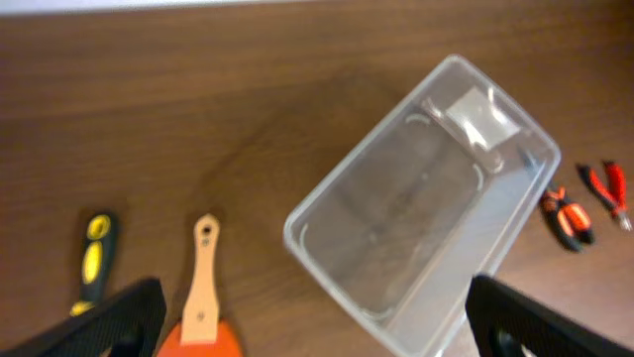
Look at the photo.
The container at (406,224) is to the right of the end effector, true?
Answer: yes
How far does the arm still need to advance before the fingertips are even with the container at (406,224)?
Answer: roughly 11.2 inches
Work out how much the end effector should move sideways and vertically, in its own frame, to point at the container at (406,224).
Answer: right by 4.6 inches and down by 6.6 inches
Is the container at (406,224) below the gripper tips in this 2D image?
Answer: no
